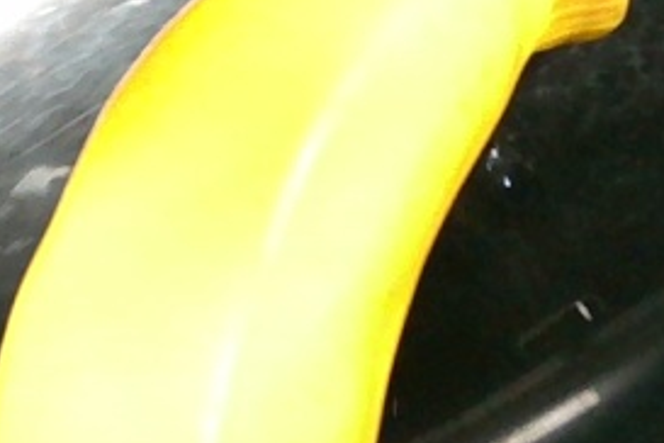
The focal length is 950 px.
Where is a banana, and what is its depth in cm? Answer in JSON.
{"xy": [259, 283], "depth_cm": 9.5}
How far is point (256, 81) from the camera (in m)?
0.102
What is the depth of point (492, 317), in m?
0.224
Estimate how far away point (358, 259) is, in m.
0.098
